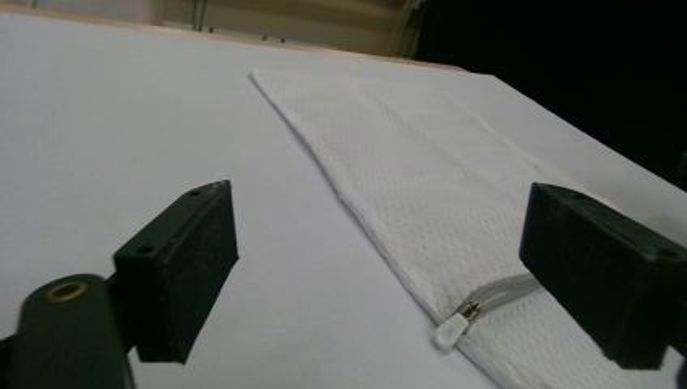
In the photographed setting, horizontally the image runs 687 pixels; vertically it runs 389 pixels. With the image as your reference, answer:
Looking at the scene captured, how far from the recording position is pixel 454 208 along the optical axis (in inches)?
11.39

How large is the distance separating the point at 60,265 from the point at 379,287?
16.0cm

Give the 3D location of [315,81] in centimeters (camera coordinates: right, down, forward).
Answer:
(-3.3, -12.9, 40.1)

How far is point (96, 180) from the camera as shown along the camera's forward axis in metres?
0.205

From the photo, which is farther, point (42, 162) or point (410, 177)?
point (410, 177)

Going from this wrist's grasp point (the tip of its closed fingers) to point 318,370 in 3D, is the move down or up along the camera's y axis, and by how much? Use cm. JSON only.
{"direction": "down", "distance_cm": 7.8}

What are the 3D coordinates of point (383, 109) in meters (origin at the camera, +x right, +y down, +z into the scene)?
(0.045, -0.097, 0.399)

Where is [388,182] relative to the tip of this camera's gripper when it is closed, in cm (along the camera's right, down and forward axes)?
(2.7, -1.2, 17.9)

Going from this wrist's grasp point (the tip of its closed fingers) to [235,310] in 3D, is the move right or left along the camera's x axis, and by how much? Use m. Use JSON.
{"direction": "left", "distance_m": 0.062}

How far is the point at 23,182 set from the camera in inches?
7.47

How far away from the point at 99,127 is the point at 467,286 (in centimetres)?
26.9

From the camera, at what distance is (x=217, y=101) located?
0.311 metres

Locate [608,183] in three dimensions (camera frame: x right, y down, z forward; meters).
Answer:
(0.335, -0.014, 0.441)

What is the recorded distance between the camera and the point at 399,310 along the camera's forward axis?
197 mm

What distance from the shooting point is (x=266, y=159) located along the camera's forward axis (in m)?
0.267

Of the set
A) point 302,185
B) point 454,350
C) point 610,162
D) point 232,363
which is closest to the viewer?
point 232,363

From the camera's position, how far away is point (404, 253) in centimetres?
23.1

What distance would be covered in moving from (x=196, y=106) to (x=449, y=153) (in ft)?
0.804

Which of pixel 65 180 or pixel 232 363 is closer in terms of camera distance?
pixel 232 363

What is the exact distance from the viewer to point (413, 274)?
21.9cm

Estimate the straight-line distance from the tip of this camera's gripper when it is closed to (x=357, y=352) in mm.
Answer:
95

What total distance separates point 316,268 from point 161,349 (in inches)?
5.35

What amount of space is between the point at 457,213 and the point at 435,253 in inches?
2.39

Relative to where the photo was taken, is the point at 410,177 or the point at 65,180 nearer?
the point at 65,180

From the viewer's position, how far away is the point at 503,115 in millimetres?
525

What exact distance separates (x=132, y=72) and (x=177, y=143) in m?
0.112

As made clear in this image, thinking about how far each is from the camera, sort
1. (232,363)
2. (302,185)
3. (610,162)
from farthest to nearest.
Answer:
(610,162) > (302,185) > (232,363)
